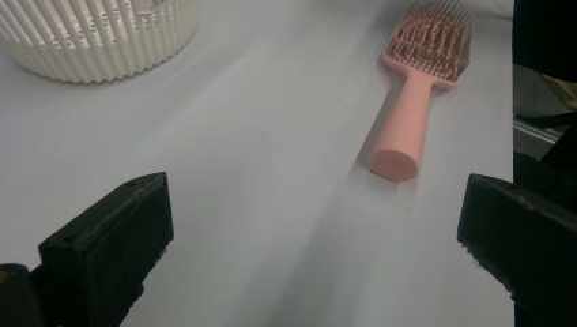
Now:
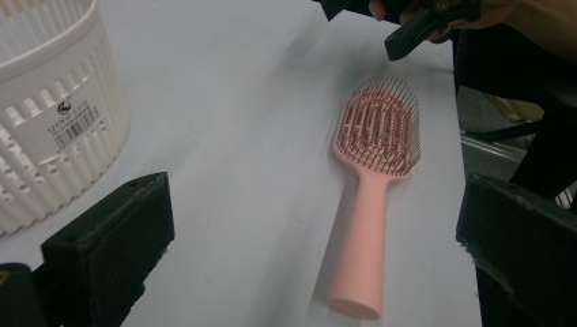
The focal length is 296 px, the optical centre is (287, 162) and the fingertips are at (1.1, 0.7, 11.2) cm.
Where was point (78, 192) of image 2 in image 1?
[150, 65]
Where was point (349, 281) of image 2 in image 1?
[392, 134]
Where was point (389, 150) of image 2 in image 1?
[438, 58]
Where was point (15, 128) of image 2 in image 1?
out of view
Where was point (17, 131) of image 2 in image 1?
out of view
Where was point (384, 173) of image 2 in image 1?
[431, 74]
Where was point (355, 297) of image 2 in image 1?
[396, 146]
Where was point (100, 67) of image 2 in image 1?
out of view
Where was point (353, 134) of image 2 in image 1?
[402, 46]
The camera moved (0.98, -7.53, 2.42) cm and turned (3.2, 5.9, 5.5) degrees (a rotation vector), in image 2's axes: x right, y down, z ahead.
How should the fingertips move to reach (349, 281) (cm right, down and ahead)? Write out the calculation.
In image 1: (392, 134)
Lens distortion: small
Without the rotation = (392, 134) rotated by (-3.2, -5.9, -5.5) degrees = (356, 143)
Shift in y = 143 - 281 = -138 px
Pixels from centre = 143 - 162 = -19 px
Depth = (focal length × move down - pixels from centre × move ahead) / shift = (296 × (-7.53) - (-19) × 2.42) / (-138) = (-2228.88 - (-45.98)) / (-138) = -2182.9 / (-138) = 15.8 cm
Right of the camera = (x - centre x) × depth / focal length = (349 - 287) × 15.8 / 296 = 3.3 cm
Down from the camera = (y - centre y) × depth / focal length = (281 - 162) × 15.8 / 296 = 6.4 cm
Offset = (right, down, depth) - fingertips = (3.3, 6.4, 15.8) - (1.1, 0.7, 11.2) = (2.2, 5.7, 4.6) cm
Would the fingertips close on that exact spot? no
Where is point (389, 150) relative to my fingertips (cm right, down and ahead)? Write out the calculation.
In image 1: (438, 58)
Lens distortion: small
Without the rotation = (438, 58) rotated by (-3.2, -5.9, -5.5) degrees = (390, 69)
Shift in y = 69 - 150 = -81 px
Pixels from centre = 69 - 162 = -93 px
Depth = (focal length × move down - pixels from centre × move ahead) / shift = (296 × (-7.53) - (-93) × 2.42) / (-81) = (-2228.88 - (-225.06)) / (-81) = -2003.82 / (-81) = 24.7 cm
Right of the camera = (x - centre x) × depth / focal length = (389 - 287) × 24.7 / 296 = 8.5 cm
Down from the camera = (y - centre y) × depth / focal length = (150 - 162) × 24.7 / 296 = -1.0 cm
Offset = (right, down, depth) - fingertips = (8.5, -1.0, 24.7) - (1.1, 0.7, 11.2) = (7.4, -1.7, 13.5) cm
Would the fingertips close on that exact spot? no
